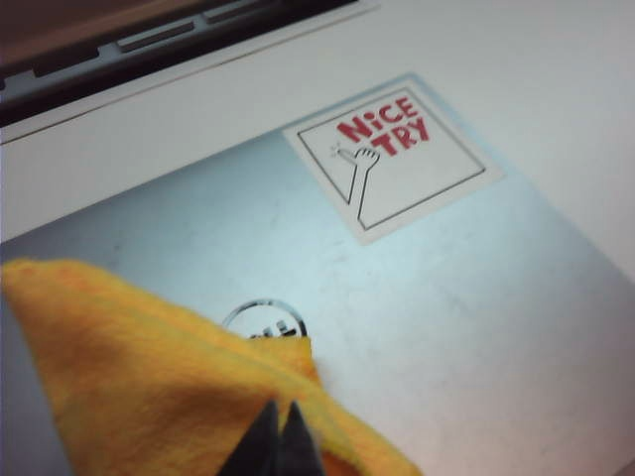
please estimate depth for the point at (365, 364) 18.9 centimeters
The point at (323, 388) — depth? 18.5 centimeters
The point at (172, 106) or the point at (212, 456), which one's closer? the point at (212, 456)
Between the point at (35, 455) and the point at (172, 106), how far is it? 21.2 centimeters
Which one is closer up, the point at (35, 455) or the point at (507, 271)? the point at (35, 455)
